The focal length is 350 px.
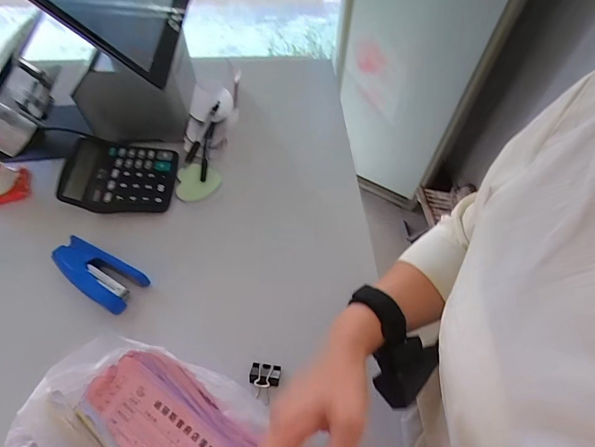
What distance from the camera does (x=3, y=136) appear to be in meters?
0.452

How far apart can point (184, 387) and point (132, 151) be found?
1.155 ft

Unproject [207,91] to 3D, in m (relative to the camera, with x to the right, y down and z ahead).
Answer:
(-0.158, -0.232, 0.622)

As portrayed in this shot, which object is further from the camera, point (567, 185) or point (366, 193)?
point (366, 193)

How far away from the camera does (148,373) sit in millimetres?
363

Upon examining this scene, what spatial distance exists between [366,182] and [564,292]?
4.675 feet

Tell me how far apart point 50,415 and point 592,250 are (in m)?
0.355

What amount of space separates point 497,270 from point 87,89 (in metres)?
0.541

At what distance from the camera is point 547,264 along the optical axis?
198 millimetres

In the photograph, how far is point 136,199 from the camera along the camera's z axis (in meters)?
0.493

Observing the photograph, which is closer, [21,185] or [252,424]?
[252,424]

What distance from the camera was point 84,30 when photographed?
0.357 meters

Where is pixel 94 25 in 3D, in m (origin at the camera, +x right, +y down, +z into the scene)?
(-0.641, -0.627, 1.120)

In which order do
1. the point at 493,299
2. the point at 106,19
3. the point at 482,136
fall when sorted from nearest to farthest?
the point at 493,299
the point at 106,19
the point at 482,136

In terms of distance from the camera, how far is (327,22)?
2083 millimetres

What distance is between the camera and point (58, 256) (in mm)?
434

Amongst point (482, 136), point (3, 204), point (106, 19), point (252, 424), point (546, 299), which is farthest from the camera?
point (482, 136)

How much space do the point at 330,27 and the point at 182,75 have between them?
176.2 centimetres

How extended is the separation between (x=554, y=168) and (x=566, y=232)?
4.4cm

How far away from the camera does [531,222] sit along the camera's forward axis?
0.698 ft

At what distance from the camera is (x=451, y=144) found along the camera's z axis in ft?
4.657

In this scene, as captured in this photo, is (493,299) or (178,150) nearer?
(493,299)

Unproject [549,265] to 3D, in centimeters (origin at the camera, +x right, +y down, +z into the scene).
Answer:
(14.0, 2.3, 19.7)
